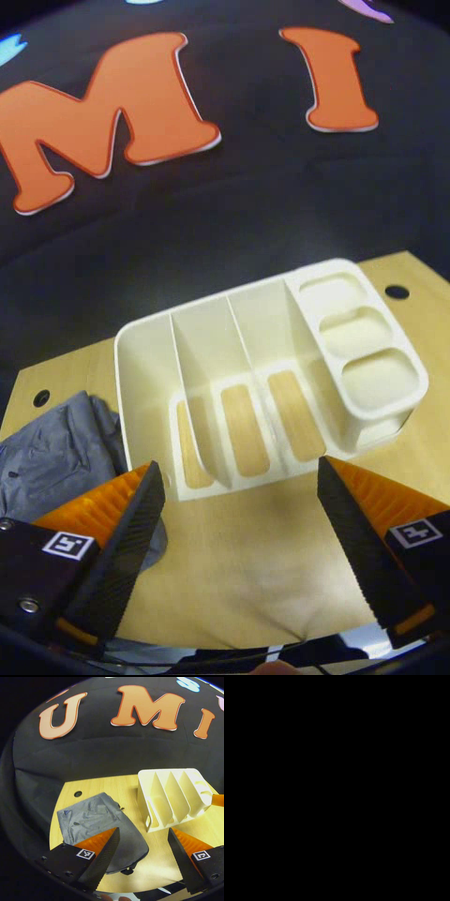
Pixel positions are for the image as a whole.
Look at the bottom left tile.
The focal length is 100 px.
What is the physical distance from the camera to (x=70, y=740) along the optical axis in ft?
1.467

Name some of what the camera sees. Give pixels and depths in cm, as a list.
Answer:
- pale wood bench [119,791]: 59.8 cm

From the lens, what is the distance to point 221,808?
0.325 meters

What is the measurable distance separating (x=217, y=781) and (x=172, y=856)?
1016 mm

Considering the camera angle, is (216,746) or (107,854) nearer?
(107,854)

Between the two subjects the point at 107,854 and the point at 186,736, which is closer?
the point at 107,854

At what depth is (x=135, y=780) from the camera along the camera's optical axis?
25.71 inches

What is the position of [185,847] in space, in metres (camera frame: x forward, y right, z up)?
(0.065, 0.070, -0.071)

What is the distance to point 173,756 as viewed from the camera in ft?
1.842

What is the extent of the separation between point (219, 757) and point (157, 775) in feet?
2.877

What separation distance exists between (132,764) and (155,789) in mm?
283

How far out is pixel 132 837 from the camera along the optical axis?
31.8 centimetres

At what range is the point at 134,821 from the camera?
432 millimetres

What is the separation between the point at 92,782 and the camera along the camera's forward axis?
2.268 feet

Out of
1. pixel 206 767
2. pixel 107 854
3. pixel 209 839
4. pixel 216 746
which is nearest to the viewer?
pixel 107 854

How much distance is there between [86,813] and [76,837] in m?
0.144

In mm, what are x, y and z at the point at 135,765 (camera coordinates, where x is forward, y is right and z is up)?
(633, 148, 177)

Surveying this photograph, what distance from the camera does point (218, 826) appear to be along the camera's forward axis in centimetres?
25.3
